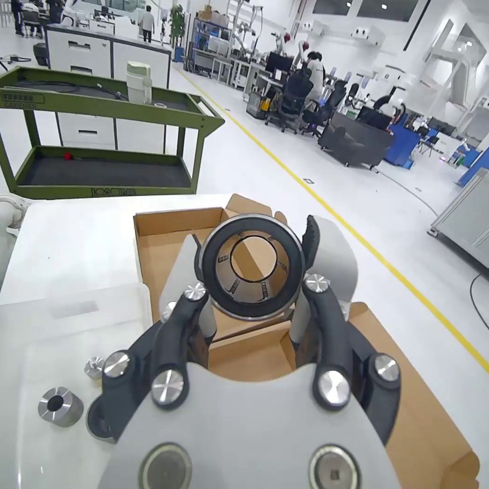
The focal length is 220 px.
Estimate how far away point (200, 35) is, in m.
5.097
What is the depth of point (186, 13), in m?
4.982
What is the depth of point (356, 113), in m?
3.801
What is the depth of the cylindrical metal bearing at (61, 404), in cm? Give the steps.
Real span: about 3.9 cm
Endpoints: (53, 423), (68, 389)
Apparent span = sqrt((68 - 53)^2 + (423 - 389)^2) = 37 px
Depth = focal length * real span / apparent span = 220 * 3.9 / 37 = 23.2 cm
